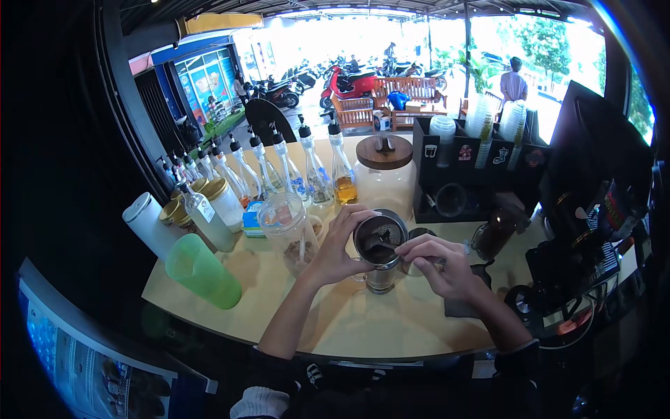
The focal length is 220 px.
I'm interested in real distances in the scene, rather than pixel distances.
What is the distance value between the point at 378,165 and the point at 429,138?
0.438 ft

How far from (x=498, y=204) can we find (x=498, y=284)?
0.20 metres

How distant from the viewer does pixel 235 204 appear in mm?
580

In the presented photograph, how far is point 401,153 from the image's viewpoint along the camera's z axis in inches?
16.45

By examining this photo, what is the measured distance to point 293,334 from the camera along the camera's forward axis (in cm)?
30.6

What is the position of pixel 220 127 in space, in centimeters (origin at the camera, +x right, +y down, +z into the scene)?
(-303.3, -225.2, 452.1)

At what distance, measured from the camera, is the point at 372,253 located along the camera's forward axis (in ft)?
1.17

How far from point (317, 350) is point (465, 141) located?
542 mm

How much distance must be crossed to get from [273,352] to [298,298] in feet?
0.37

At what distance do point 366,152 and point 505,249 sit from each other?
17.67 inches

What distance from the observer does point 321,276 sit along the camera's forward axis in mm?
309

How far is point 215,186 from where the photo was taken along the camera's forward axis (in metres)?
0.56

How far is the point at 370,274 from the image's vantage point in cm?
40.3

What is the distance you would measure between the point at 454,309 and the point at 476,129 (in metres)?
0.40

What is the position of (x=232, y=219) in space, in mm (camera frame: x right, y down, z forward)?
(-320, 11, 587)

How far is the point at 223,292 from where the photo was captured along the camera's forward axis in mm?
426

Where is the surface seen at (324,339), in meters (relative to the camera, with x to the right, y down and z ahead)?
(-0.030, 0.252, 0.387)

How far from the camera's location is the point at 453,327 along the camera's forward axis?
1.178ft
